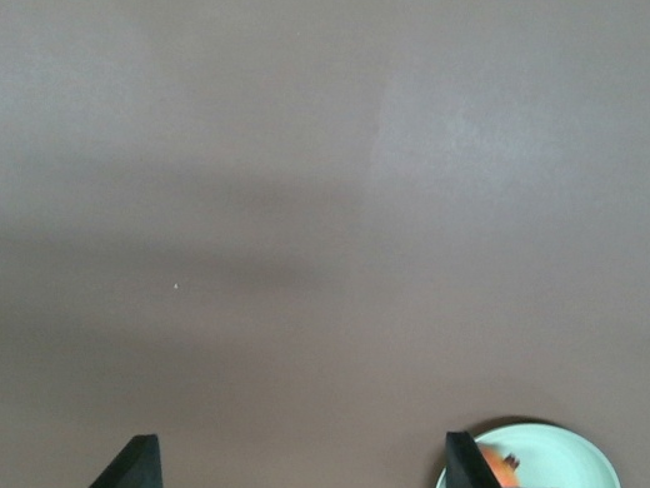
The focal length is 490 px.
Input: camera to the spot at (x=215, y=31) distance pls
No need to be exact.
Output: 54 cm
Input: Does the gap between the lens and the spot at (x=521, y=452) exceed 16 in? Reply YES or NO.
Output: YES
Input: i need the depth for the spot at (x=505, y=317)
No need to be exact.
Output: 56 cm
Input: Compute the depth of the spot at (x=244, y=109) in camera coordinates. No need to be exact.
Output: 55 cm
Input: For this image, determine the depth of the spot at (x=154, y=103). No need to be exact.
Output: 56 cm
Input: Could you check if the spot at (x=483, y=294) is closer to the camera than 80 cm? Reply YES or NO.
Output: YES
